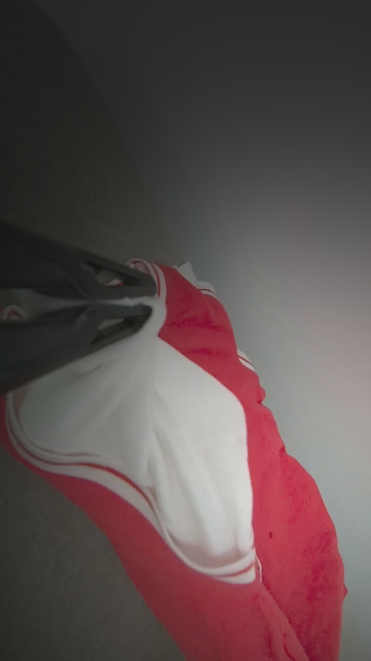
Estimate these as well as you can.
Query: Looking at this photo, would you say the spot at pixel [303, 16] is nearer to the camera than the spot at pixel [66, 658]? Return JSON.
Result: {"estimate": false}
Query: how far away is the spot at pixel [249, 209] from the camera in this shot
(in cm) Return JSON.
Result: {"estimate_cm": 40}
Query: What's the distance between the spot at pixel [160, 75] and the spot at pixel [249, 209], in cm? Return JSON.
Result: {"estimate_cm": 20}
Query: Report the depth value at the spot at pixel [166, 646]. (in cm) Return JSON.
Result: {"estimate_cm": 26}
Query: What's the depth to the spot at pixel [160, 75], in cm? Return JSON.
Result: {"estimate_cm": 42}
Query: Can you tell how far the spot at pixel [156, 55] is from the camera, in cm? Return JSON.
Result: {"estimate_cm": 41}
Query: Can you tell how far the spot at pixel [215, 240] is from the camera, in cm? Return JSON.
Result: {"estimate_cm": 45}
